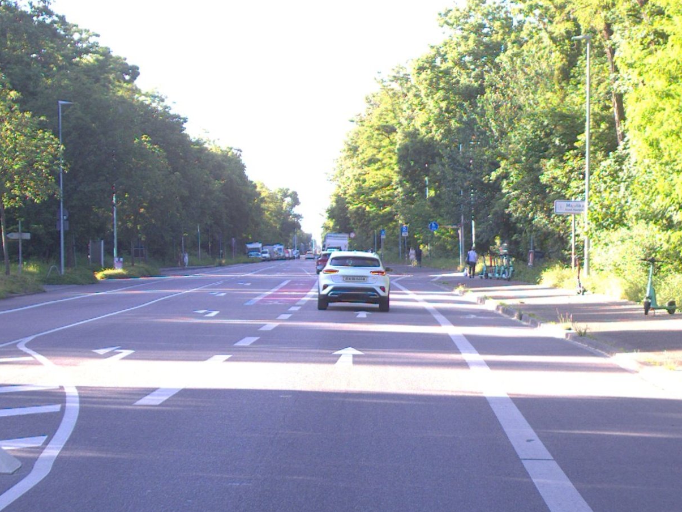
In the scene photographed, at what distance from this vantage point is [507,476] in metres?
13.3

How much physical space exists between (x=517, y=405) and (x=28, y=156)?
50.3 metres

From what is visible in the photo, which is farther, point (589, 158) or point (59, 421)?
point (589, 158)

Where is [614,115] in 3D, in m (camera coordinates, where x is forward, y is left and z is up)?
(77.92, -11.01, 5.63)

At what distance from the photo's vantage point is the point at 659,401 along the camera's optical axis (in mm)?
19887

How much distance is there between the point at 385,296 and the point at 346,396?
1104 inches

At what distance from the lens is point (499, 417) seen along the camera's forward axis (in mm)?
18016

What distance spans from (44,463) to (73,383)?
7.59 m

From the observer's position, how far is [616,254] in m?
63.7

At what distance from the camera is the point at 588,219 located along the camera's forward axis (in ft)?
246

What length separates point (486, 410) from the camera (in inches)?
729

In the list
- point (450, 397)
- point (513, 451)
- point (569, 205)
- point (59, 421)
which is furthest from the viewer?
point (569, 205)

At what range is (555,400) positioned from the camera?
65.2ft

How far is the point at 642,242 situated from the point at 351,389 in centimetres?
4004

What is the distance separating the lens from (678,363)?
24784 millimetres

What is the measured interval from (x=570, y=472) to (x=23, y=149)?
54.9 m

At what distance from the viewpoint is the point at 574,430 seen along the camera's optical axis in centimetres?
1675

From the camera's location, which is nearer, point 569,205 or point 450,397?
point 450,397

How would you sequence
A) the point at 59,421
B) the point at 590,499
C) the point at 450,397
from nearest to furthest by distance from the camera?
the point at 590,499 → the point at 59,421 → the point at 450,397

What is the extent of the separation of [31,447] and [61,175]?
62.2 meters

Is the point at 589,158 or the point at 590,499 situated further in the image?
the point at 589,158

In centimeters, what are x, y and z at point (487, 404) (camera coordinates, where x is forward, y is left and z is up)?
(1922, -146, -146)

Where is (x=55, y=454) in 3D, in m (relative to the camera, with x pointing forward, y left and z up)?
(14.17, 2.08, -1.44)
